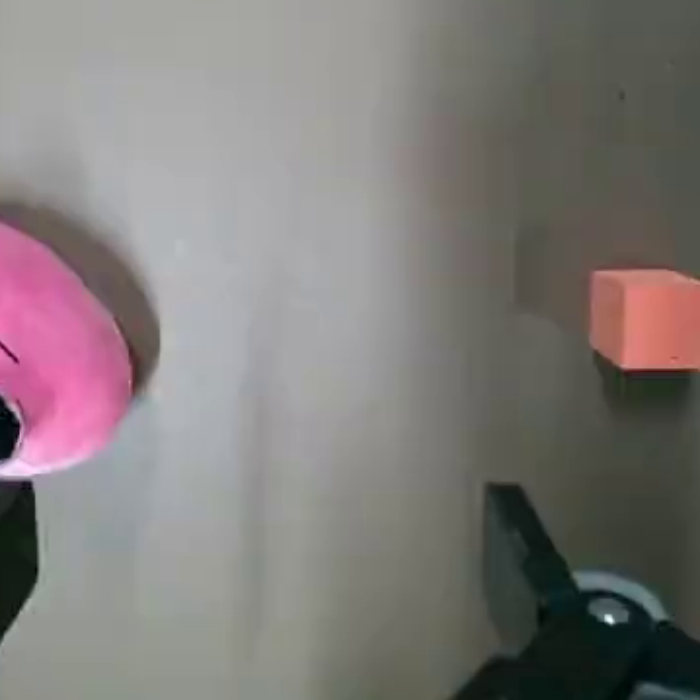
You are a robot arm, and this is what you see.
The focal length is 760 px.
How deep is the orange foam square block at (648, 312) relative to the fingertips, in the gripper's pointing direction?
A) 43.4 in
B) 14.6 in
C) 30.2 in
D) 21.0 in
B)
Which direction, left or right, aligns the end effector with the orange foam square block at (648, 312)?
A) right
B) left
A)
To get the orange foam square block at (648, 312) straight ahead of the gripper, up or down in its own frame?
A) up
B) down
B)
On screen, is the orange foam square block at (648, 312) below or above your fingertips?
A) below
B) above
B)
